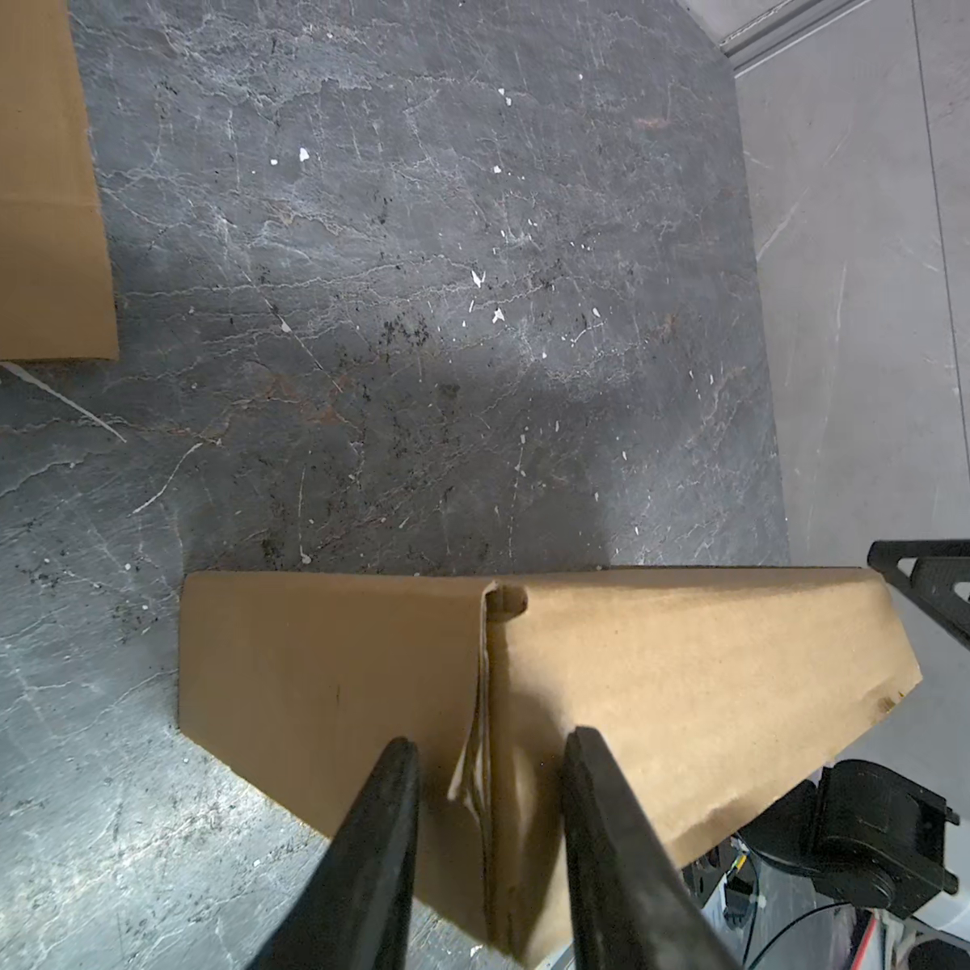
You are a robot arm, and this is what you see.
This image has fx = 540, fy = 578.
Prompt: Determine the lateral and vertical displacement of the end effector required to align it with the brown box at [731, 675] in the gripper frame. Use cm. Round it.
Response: right 6 cm and down 2 cm

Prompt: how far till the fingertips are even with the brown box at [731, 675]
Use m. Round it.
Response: 0.04 m

